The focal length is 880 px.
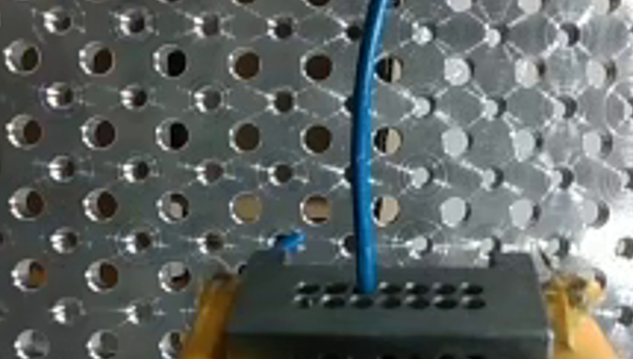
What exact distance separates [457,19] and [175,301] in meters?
0.114

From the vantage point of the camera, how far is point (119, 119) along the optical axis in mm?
255

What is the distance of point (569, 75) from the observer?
0.830ft

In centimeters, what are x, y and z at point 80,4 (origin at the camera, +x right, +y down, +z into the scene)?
(-6.4, -4.8, 25.5)

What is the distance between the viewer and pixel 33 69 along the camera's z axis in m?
0.256

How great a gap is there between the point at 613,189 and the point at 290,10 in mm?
107

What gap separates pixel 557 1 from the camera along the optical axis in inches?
9.94

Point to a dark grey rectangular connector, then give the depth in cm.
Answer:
(384, 322), 11.6 cm

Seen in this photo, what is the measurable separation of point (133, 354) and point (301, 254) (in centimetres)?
5.7

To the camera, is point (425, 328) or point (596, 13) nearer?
point (425, 328)

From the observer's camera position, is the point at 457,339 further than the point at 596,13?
No

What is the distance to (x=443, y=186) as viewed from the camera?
0.834ft

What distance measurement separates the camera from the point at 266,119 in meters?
0.255

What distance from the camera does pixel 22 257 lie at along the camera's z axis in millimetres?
257

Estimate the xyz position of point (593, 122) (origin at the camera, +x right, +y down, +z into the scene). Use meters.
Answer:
(0.080, -0.017, 0.253)

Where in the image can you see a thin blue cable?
(363,116)

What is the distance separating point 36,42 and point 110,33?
20 mm

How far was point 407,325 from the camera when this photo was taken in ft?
0.376
